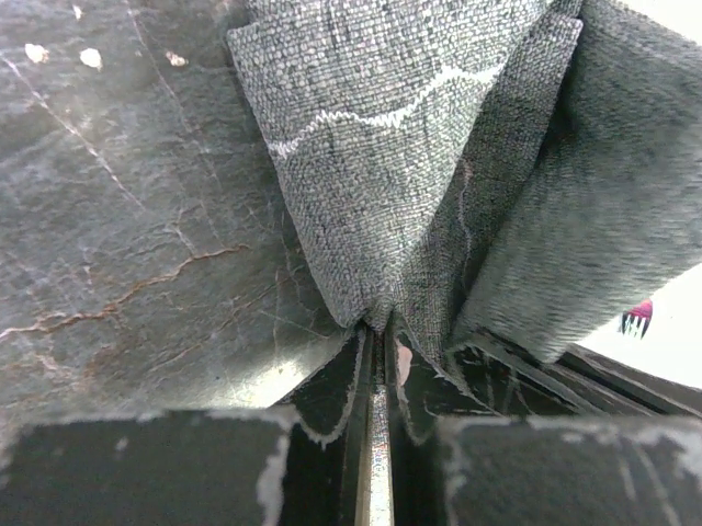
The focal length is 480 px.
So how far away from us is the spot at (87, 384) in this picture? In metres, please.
0.097 metres

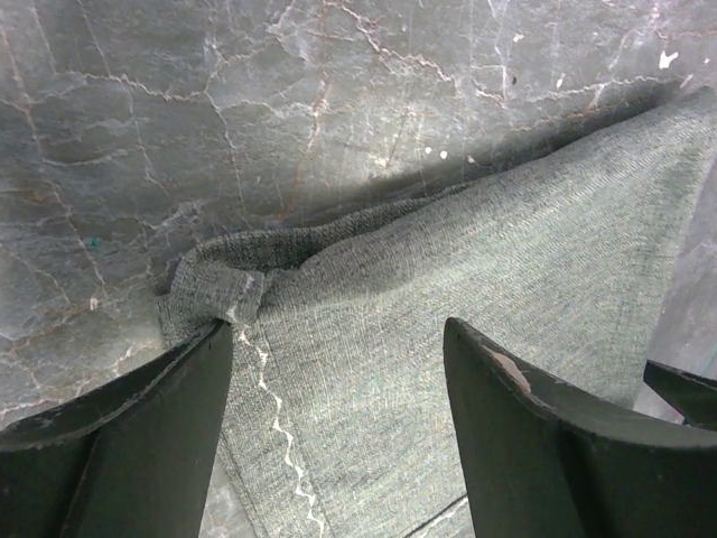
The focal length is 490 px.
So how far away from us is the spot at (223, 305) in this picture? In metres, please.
0.139 metres

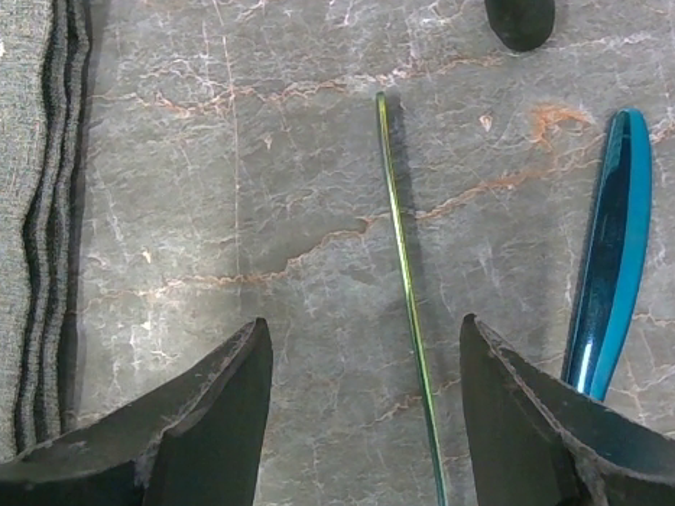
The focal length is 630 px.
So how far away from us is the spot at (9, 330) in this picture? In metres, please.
0.222 metres

